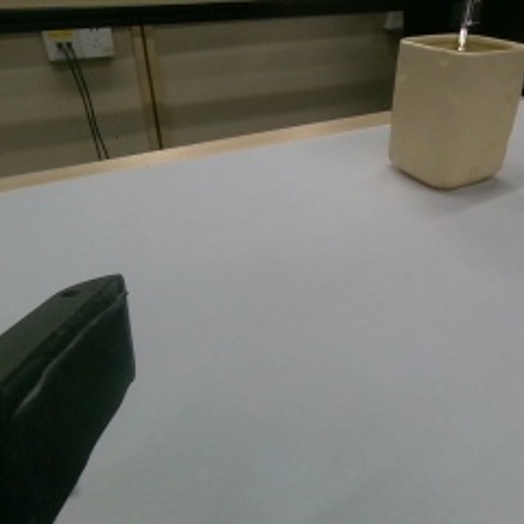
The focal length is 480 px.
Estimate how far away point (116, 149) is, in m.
1.469
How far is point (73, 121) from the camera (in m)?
1.353
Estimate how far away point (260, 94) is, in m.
1.652
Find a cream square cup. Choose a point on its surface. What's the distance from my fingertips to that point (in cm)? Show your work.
Where the fingertips would meet: at (342, 293), depth ≈ 11.4 cm
Cream square cup: at (457, 86), depth ≈ 34.5 cm
Ahead = object depth − fingertip depth = 34.5 − 11.4 = 23.1 cm
Right of the fingertips ≈ 10.4 cm
Down from the fingertips ≈ -13.6 cm
Straight-line distance = √(ahead² + right² + down²) = √(23.1² + 10.4² + (-13.6)²) = 28.8 cm
